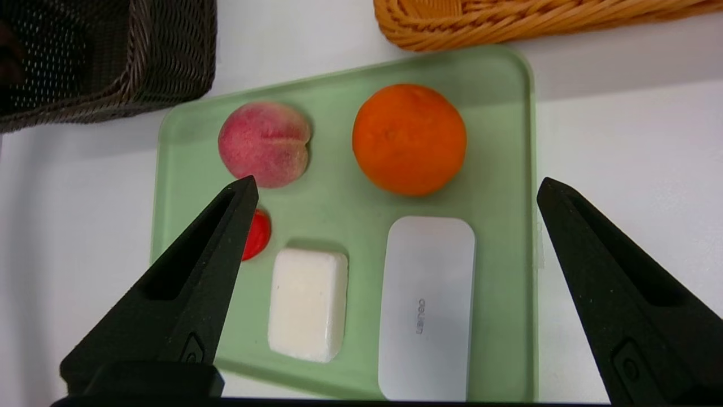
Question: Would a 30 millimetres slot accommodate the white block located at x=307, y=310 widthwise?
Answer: no

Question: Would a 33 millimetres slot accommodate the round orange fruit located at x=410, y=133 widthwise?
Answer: no

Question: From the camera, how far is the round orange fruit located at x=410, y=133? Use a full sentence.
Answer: From where the picture was taken, the round orange fruit located at x=410, y=133 is about 215 millimetres away.

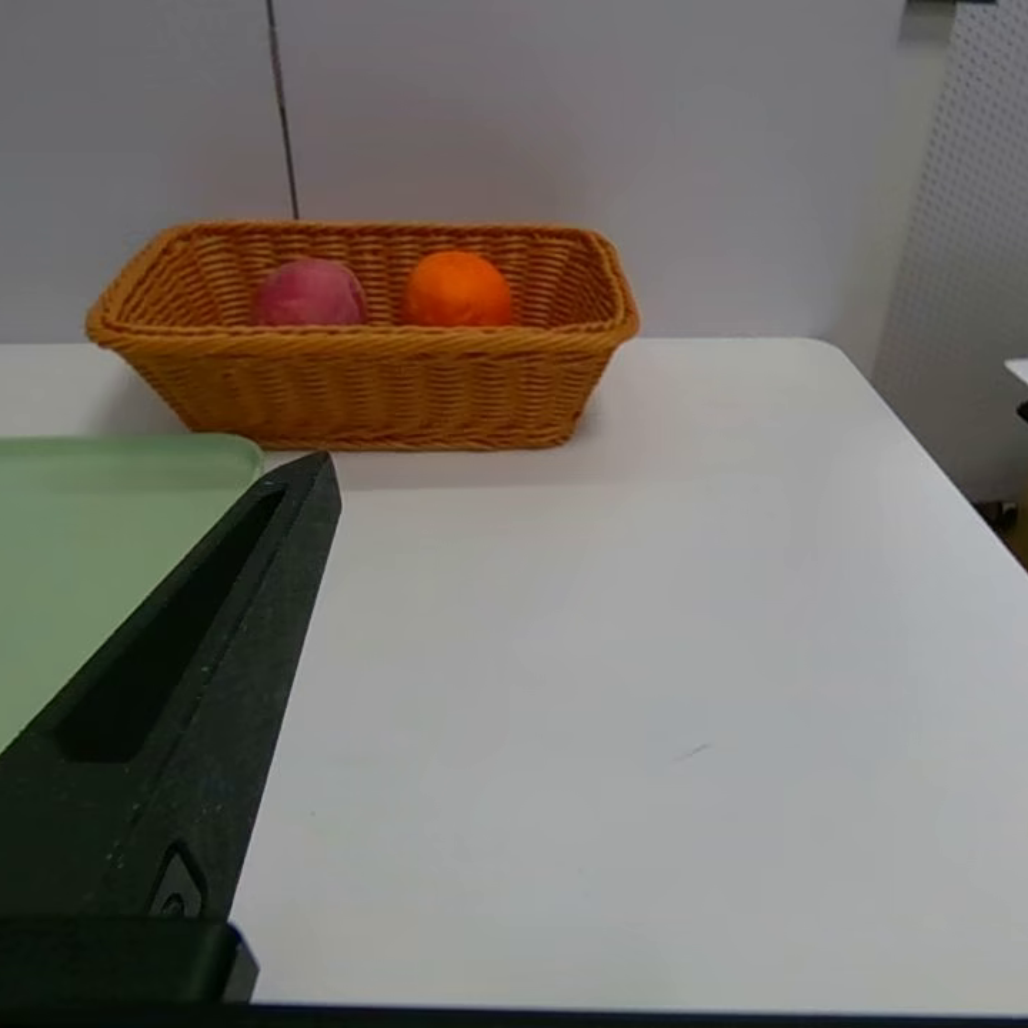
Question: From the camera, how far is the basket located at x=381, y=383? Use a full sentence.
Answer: From where the picture was taken, the basket located at x=381, y=383 is about 505 millimetres away.

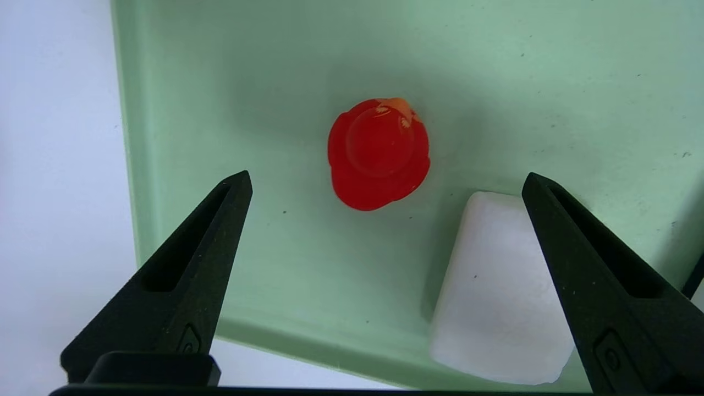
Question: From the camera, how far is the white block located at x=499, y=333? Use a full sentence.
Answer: From where the picture was taken, the white block located at x=499, y=333 is about 162 millimetres away.

